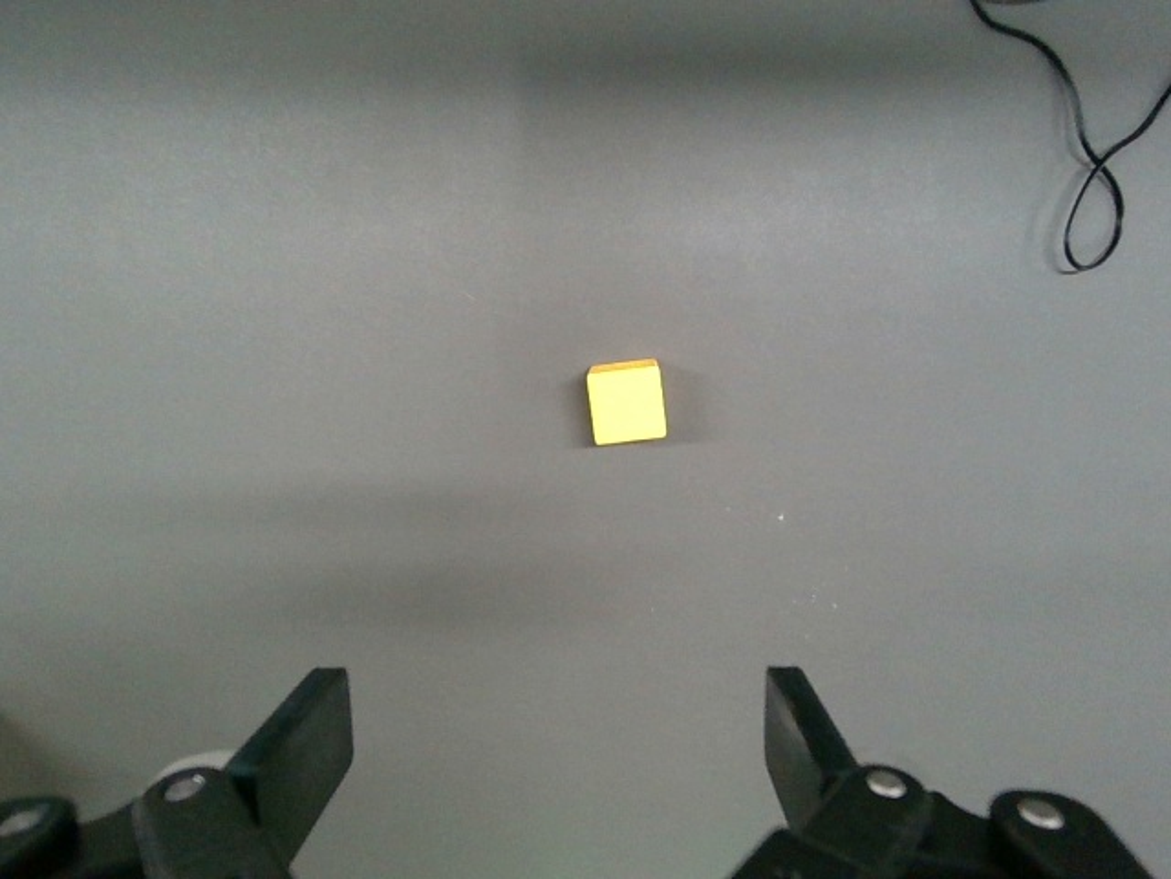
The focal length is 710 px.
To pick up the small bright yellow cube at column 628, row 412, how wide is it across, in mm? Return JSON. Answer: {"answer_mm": 51}
